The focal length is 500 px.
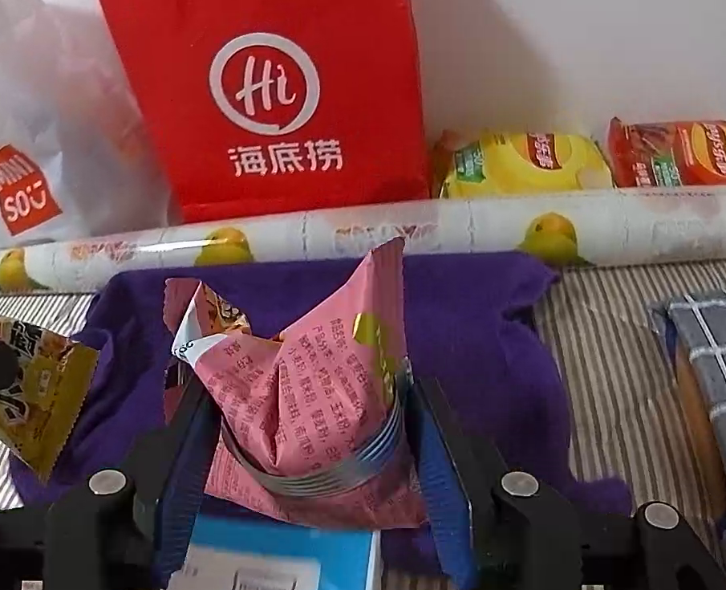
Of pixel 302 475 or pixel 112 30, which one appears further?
pixel 112 30

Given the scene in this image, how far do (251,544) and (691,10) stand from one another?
577mm

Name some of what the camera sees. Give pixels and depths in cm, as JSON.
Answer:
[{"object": "pink snack packet", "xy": [304, 391], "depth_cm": 10.0}, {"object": "yellow packet", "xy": [39, 391], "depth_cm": 16.4}, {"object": "purple cloth", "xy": [464, 327], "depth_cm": 33.5}]

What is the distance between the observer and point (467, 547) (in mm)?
69

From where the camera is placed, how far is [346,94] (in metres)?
0.337

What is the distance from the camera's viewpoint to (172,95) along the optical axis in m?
0.346

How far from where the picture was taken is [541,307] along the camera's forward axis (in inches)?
14.15

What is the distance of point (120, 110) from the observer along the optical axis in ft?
1.320

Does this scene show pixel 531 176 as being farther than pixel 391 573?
Yes

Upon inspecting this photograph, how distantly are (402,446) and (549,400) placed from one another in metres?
0.183

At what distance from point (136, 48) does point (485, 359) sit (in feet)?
1.117

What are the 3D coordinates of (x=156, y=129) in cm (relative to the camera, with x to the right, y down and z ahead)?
(-17.1, -13.7, 37.0)

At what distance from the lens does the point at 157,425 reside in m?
0.312

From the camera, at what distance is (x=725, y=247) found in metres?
0.335

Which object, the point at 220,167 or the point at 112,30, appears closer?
the point at 112,30

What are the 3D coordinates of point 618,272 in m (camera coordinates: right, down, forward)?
(0.213, -0.015, 0.372)

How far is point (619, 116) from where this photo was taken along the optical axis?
0.450 meters

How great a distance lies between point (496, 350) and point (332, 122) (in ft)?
0.662
